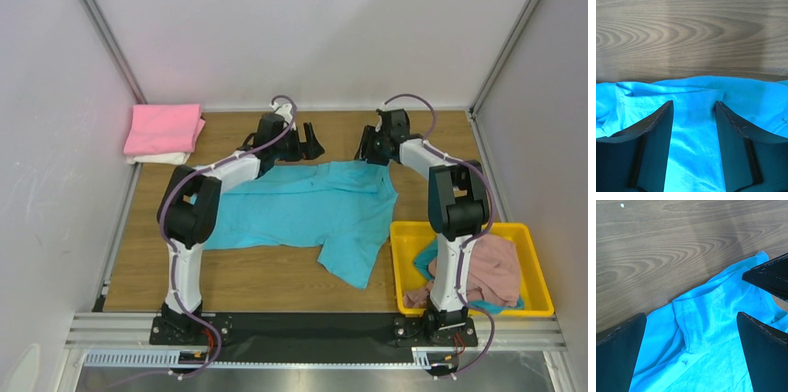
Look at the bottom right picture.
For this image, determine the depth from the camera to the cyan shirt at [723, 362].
around 0.274 meters

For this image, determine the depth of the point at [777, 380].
around 0.081 meters

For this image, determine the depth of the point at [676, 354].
around 0.212 meters

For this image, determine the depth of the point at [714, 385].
around 0.262 meters

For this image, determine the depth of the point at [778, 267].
around 0.217 meters

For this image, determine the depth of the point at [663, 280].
around 0.238 meters

